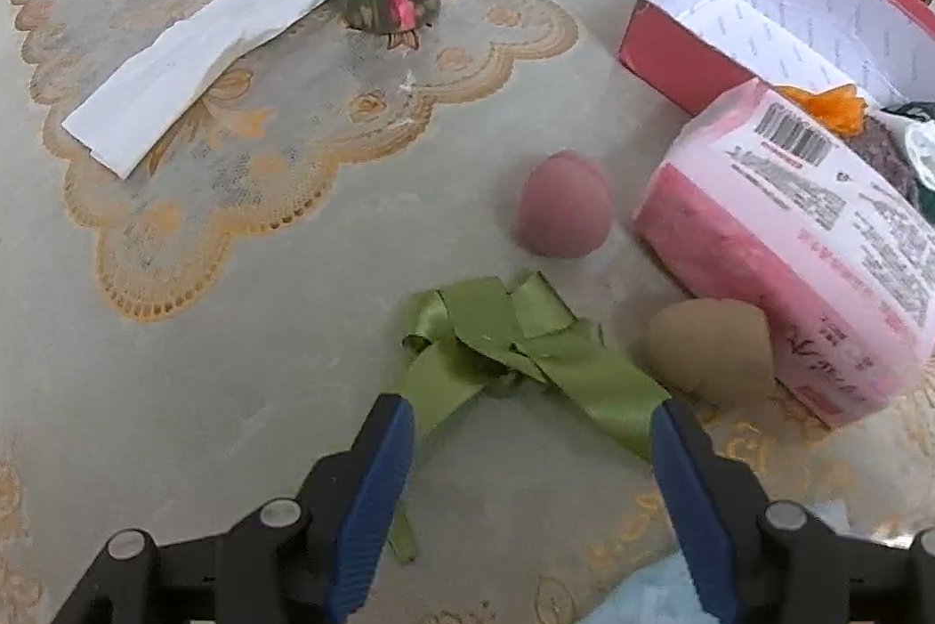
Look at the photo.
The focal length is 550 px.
Cutting away the image from the bottom up, is the green ribbon at pixel (515, 345) gone before the pink packet at pixel (795, 247)?

yes

If this photo were mirrored horizontally, would the pink packet at pixel (795, 247) appear to the left or right of the green ribbon at pixel (515, 345)?

left

Placing a thin print of this photo face down on a lightbox and looking down through the paper, which side would the pink packet at pixel (795, 247) appear on: left or right?

left

Going from the bottom of the image toward the top, which do you get to later: the pink ball at pixel (564, 204) or the green ribbon at pixel (515, 345)?

the pink ball

Within the frame, could more equal-width items be lined up side by side to the right of the red box at pixel (836, 51) than to its left?

no

